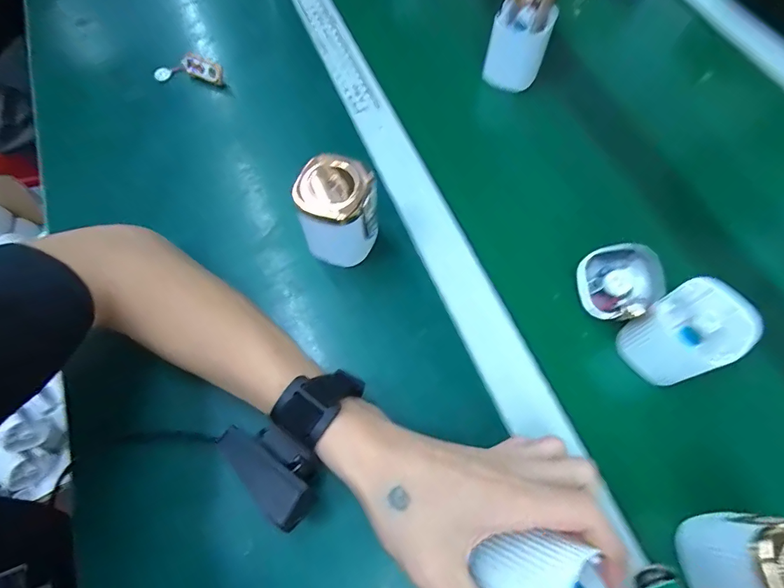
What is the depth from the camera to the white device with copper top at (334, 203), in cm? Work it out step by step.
Edge pixels: (334, 153), (334, 266)
True span across the line of sight ≈ 8.9 cm
Span in pixels = 266 - 153 = 113 px
Focal length ≈ 420 px
Distance = focal length × true span / span in pixels = 420 × 8.9 / 113 = 33.1 cm
